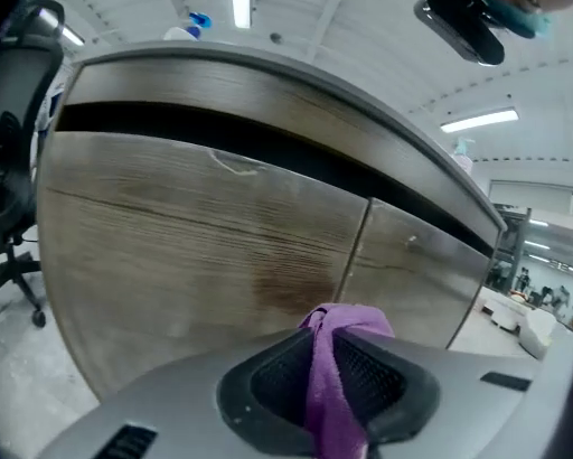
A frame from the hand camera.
> Does the surface at (181, 189) lie farther from the camera than the surface at (411, 115)? (yes/no)
No
> Does the surface at (440, 274) lie farther from the camera than the surface at (279, 233)? (yes/no)
Yes
> Does the surface at (445, 302) lie farther from the camera than the surface at (461, 178)? (yes/no)
Yes
